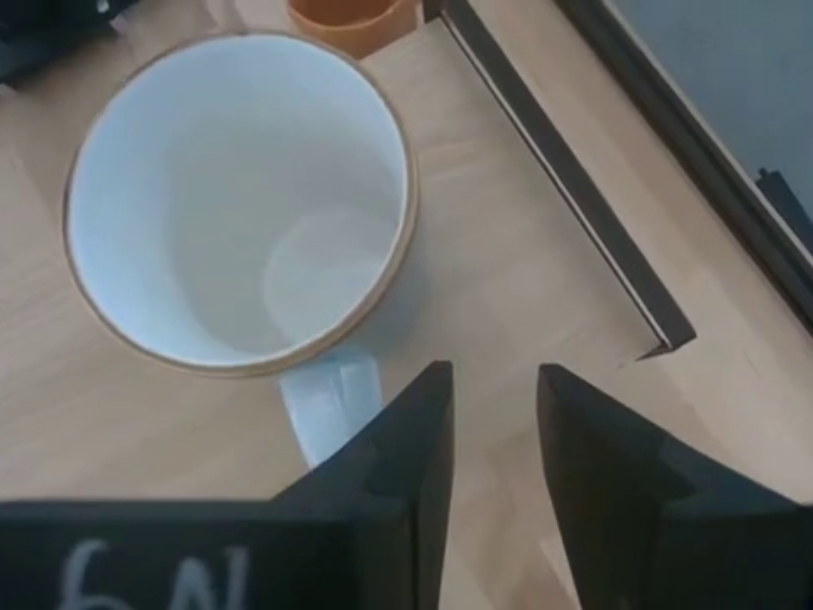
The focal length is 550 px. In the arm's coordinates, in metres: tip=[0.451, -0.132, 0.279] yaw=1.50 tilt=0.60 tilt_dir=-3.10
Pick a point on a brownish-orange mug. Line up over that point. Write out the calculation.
Brownish-orange mug: at (358, 26)
Spot straight below the gripper: (498, 422)
Offset right in the picture ≈ -0.084 m
Offset up in the picture ≈ 0.249 m
Picture right, in the arm's axes = (cos(yaw), sin(yaw)) = (cos(1.50), sin(1.50)) = (0.071, 0.997)
Picture up, in the arm's axes = (-sin(yaw), cos(yaw)) = (-0.997, 0.071)
Move = offset right × picture right + offset up × picture up = -0.084 × (0.071, 0.997) + 0.249 × (-0.997, 0.071) = (-0.254, -0.066) m
Goal = tip + move = (0.451, -0.132) + (-0.254, -0.066) = (0.197, -0.198) m
Length of the move = √((-0.254)² + (-0.066)²) = 0.262 m
Lined up to begin with (within 0.02 m)? 0.262 ≥ 0.02, so no
